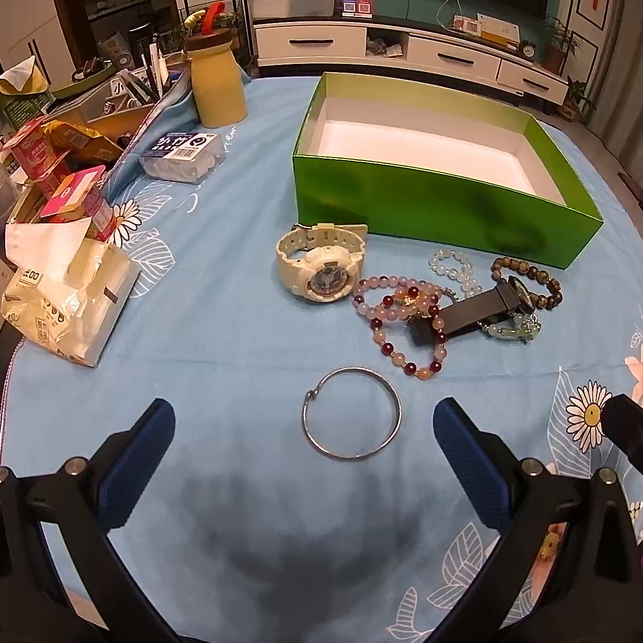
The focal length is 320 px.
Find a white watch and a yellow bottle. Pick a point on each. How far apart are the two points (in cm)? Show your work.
White watch: pixel (324, 275), depth: about 21.2 cm
Yellow bottle: pixel (216, 72), depth: about 30.7 cm
Offset in the image plane: about 30.8 cm
Depth offset = 30.7 - 21.2 = 9.5 cm
Distance = sqrt(offset in the image plane^2 + depth offset^2) = sqrt(30.8^2 + 9.5^2) = 32.2 cm
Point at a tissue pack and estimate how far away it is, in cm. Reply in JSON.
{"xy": [179, 158], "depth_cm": 28.6}
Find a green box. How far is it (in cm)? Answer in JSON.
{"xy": [395, 155], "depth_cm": 31.5}
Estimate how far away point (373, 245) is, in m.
0.254
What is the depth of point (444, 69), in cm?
130.5
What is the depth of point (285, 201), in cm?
28.1
